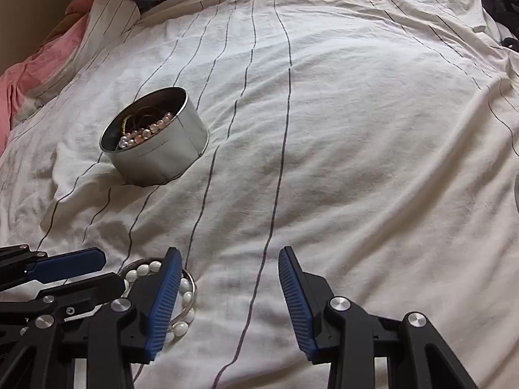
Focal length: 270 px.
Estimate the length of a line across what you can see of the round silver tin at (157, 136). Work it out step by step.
Real span ≈ 8.9 cm
Edges: (117, 169), (195, 108)
Span in the image = √((195 - 117)² + (169 - 108)²) = 99 px
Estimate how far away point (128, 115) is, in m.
0.266
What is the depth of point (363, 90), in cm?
20.9
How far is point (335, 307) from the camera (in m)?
0.074
